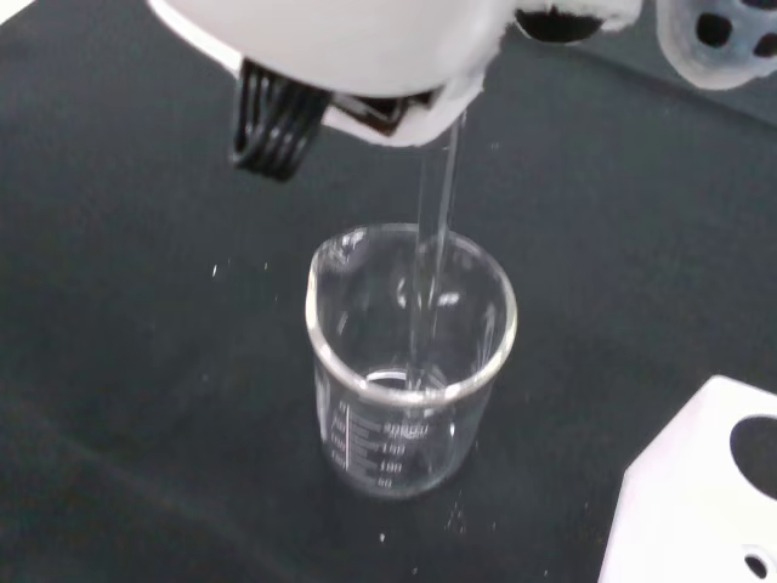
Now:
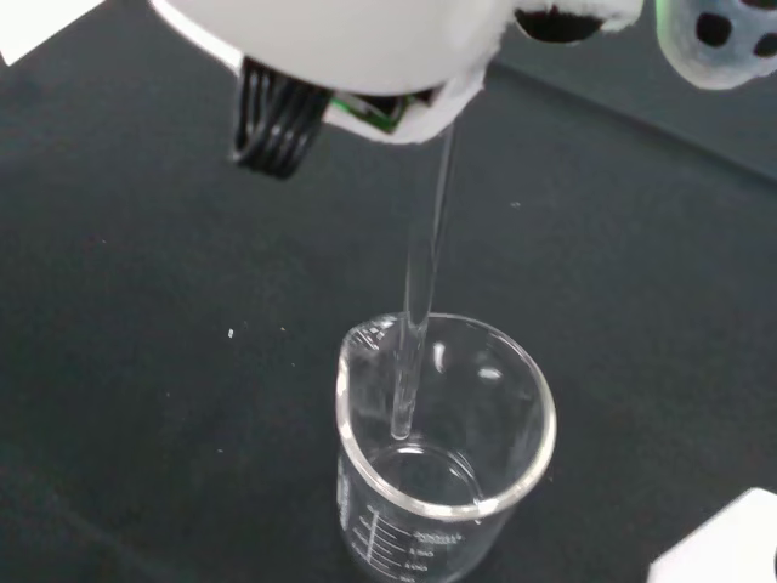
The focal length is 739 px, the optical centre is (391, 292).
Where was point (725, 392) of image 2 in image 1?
[700, 314]
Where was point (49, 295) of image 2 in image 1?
[37, 238]
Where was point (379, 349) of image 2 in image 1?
[349, 264]
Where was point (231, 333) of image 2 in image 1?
[214, 271]
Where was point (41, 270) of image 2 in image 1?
[29, 214]
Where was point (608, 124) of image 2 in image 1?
[587, 66]
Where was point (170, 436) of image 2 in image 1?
[156, 365]
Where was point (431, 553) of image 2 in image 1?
[403, 449]
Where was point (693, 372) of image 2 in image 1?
[669, 296]
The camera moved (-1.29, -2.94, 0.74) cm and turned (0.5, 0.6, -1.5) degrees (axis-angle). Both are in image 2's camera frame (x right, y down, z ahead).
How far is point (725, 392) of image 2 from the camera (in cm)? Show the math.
In image 1: (700, 314)
Lens distortion: small
Corrected for the turn = (700, 314) rotated by (-0.5, -0.6, 1.5) degrees = (690, 328)
Shift in y = 328 − 392 = -64 px
Pixels from centre = 328 − 292 = 36 px
Depth = (focal length × move down − pixels from centre × move ahead) ÷ shift = (739 × (-2.94) − 36 × 0.74) ÷ (-64) = (-2172.66 − 26.64) ÷ (-64) = -2199.3 ÷ (-64) = 34.4 cm
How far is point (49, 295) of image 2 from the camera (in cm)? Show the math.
In image 1: (37, 238)
Lens distortion: small
Corrected for the turn = (37, 238) rotated by (-0.5, -0.6, 1.5) degrees = (29, 235)
Shift in y = 235 − 295 = -60 px
Pixels from centre = 235 − 292 = -57 px
Depth = (focal length × move down − pixels from centre × move ahead) ÷ shift = (739 × (-2.94) − (-57) × 0.74) ÷ (-60) = (-2172.66 − (-42.18)) ÷ (-60) = -2130.48 ÷ (-60) = 35.5 cm
